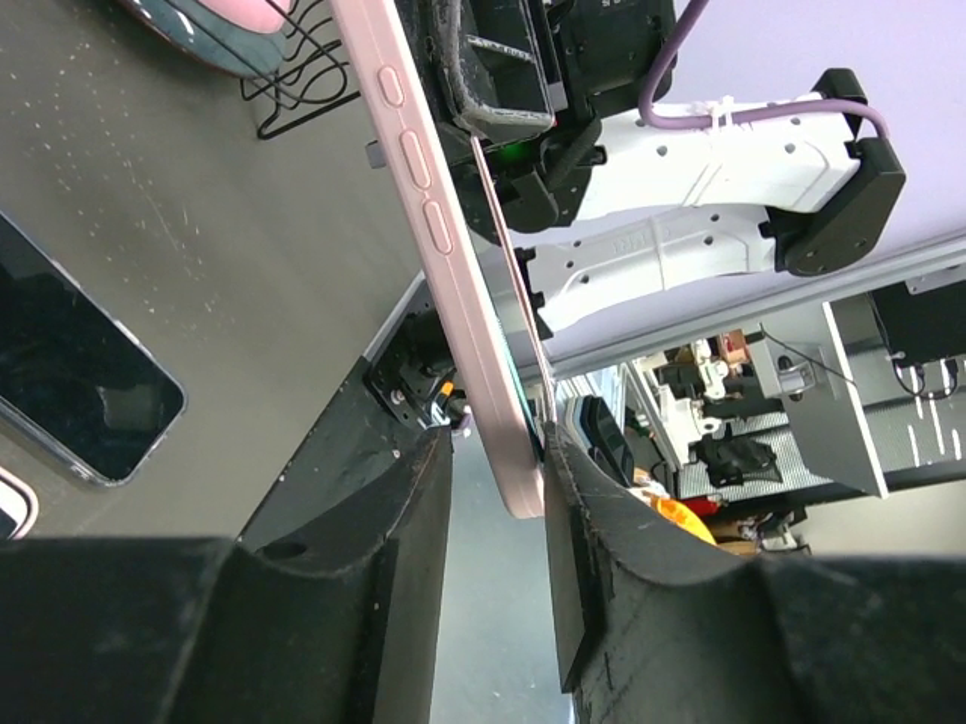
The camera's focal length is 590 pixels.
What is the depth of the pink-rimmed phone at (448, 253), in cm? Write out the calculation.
Real size ≈ 1.1 cm
Edge pixels: (423, 262), (471, 245)
Size in the image = √((471 − 423)² + (262 − 245)²) = 51 px
Distance = focal length × real size ÷ size in the image = 590 × 1.1 ÷ 51 = 12.7 cm
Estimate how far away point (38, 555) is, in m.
0.034
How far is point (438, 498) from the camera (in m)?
0.111
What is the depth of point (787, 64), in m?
0.632
